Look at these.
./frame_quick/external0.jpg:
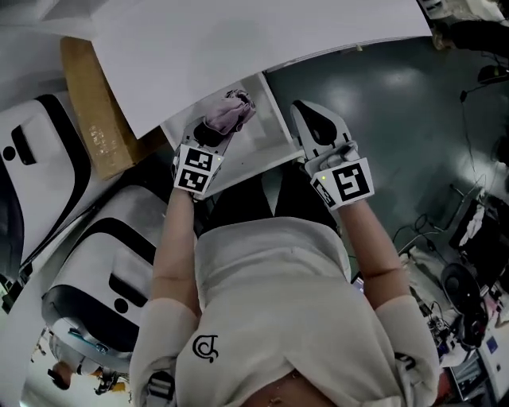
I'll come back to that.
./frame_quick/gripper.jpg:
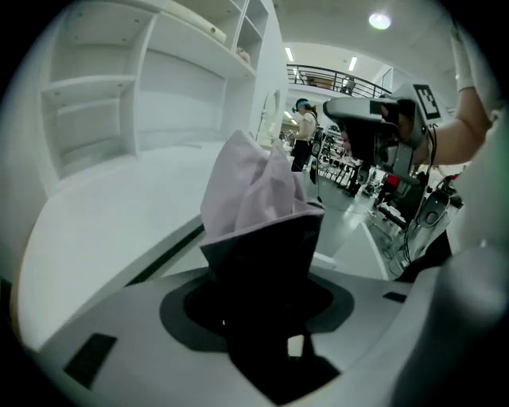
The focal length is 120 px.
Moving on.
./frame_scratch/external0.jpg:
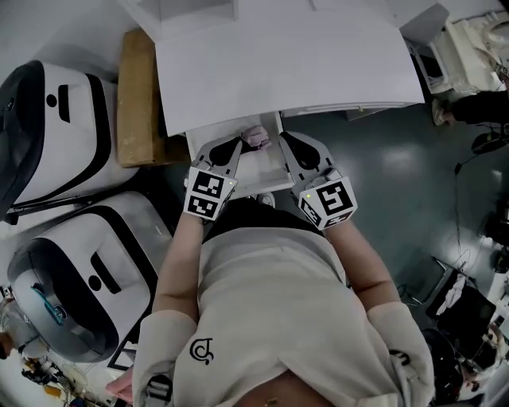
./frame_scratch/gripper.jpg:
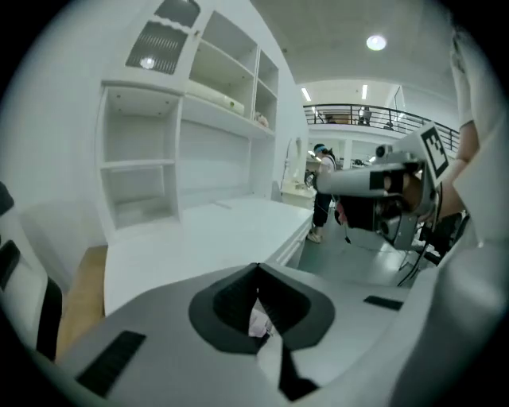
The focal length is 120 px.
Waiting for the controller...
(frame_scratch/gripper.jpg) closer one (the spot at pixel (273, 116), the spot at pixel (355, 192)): spot at pixel (355, 192)
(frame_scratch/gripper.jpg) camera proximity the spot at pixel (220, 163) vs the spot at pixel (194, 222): spot at pixel (194, 222)
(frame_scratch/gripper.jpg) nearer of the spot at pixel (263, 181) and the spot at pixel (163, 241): spot at pixel (163, 241)
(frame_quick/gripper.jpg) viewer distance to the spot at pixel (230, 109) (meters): 0.73
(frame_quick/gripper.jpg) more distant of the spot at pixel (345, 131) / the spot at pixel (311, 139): spot at pixel (311, 139)
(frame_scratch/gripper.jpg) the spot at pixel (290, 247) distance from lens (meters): 0.48
